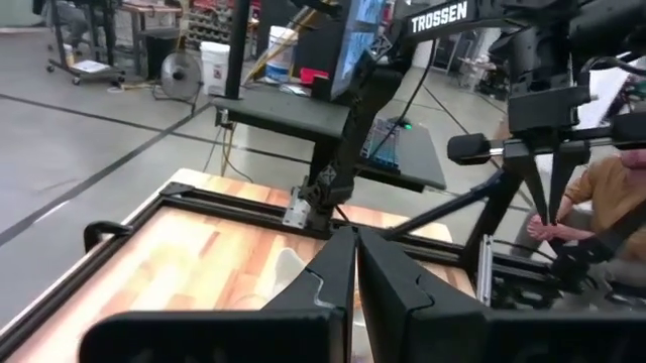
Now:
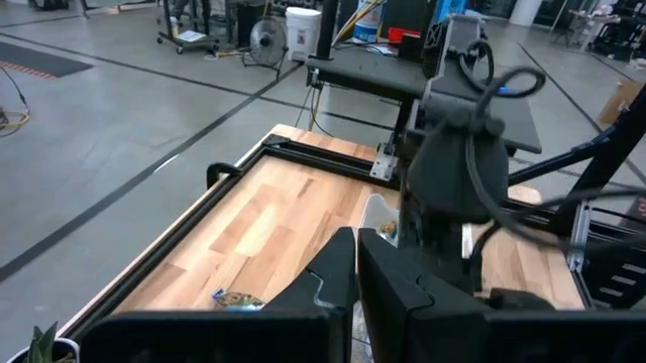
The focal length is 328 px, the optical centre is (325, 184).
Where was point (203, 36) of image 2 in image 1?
[106, 67]
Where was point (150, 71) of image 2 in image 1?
[37, 103]
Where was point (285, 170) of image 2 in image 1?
[186, 224]
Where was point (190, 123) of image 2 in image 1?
[87, 163]
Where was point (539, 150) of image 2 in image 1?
[444, 187]
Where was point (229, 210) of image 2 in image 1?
[111, 280]
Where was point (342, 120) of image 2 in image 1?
[263, 156]
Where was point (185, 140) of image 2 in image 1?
[78, 183]
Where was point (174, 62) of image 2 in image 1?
[68, 93]
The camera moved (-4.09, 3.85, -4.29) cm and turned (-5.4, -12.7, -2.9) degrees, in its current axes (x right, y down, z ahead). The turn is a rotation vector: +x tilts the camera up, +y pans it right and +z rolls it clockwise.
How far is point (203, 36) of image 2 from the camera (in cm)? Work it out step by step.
Same point in image 1: (106, 67)
Lens distortion: small
Without the rotation = (106, 67) rotated by (5.4, 12.7, 2.9) degrees = (199, 37)
Shift in x = 199 - 203 = -4 px, too small to triangulate
Depth ≈ 405.3 cm
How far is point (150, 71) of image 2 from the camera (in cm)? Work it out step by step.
Same point in image 1: (37, 103)
Lens distortion: small
Without the rotation = (37, 103) rotated by (5.4, 12.7, 2.9) degrees = (145, 73)
Shift in x = 145 - 150 = -5 px, too small to triangulate
Depth ≈ 344.2 cm
